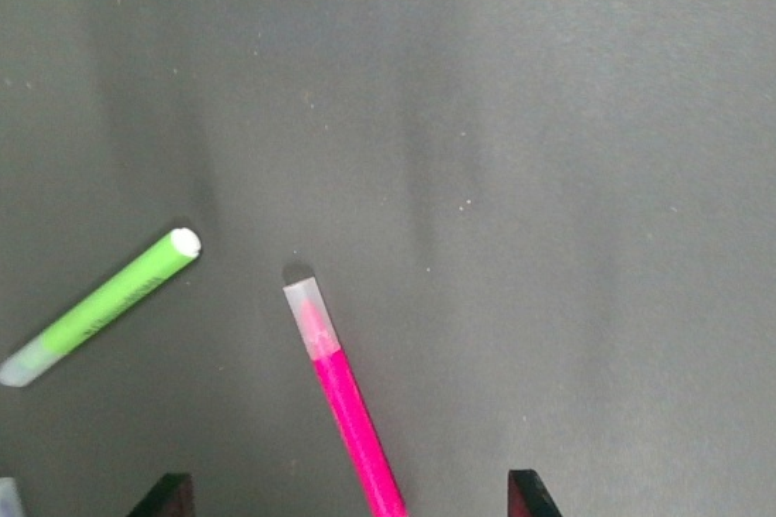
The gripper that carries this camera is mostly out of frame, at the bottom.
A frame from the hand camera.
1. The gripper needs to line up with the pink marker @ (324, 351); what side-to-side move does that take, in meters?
left 0.019 m
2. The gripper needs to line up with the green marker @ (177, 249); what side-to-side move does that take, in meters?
left 0.084 m
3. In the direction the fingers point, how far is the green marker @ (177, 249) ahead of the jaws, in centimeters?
8.8 cm
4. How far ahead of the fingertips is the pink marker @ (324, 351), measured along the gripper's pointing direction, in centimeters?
9.1 cm
